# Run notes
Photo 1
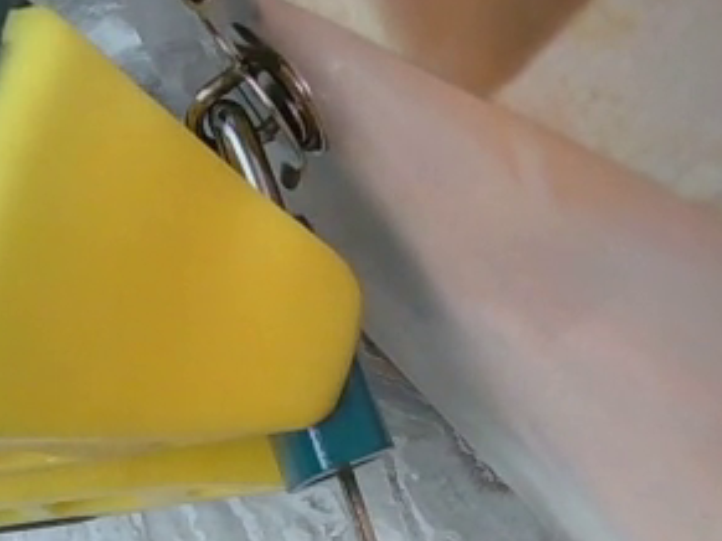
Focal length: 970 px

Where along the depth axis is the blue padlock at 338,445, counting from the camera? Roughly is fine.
9 centimetres.
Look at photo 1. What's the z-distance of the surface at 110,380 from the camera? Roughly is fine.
7 centimetres.
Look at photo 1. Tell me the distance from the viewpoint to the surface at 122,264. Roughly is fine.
8 centimetres.
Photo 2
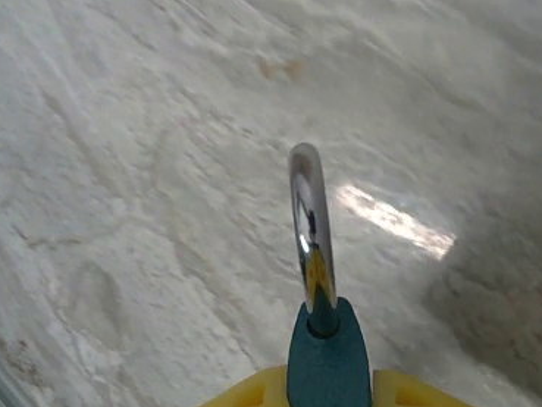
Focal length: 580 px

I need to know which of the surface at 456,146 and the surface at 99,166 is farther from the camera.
The surface at 99,166.
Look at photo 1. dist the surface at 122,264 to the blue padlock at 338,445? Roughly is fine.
3 centimetres.
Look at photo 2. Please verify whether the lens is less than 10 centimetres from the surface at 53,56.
No.
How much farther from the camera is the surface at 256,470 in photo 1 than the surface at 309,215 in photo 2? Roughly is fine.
2 centimetres.
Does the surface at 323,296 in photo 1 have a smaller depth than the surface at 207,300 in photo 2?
Yes.
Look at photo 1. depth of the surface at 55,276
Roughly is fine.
7 centimetres.
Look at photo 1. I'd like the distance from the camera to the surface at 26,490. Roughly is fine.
10 centimetres.
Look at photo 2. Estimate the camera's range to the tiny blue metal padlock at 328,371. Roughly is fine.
8 centimetres.
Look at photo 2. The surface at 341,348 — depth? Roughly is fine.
8 centimetres.
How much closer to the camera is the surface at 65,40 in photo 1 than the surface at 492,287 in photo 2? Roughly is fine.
2 centimetres.
